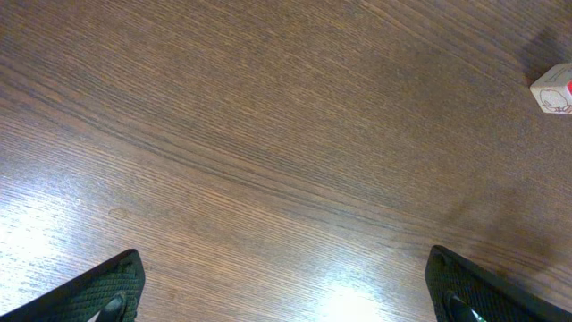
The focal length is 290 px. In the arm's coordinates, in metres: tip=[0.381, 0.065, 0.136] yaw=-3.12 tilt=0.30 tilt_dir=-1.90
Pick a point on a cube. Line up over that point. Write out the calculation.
Cube: pixel (550, 88)
Where the gripper would land: (267, 171)
Error right in the picture ≈ 0.229 m
Error up in the picture ≈ 0.068 m
Picture right, in the arm's axes = (cos(yaw), sin(yaw)) = (cos(-3.12), sin(-3.12)) = (-1.000, -0.022)
Picture up, in the arm's axes = (-sin(yaw), cos(yaw)) = (0.022, -1.000)
Move = error right * picture right + error up * picture up = 0.229 * (-1.000, -0.022) + 0.068 * (0.022, -1.000) = (-0.228, -0.073) m
Goal = tip + move = (0.381, 0.065) + (-0.228, -0.073) = (0.153, -0.008) m
Length of the move = sqrt((-0.228)^2 + (-0.073)^2) = 0.239 m
Already lined up (within 0.02 m)? 0.239 >= 0.02, so no
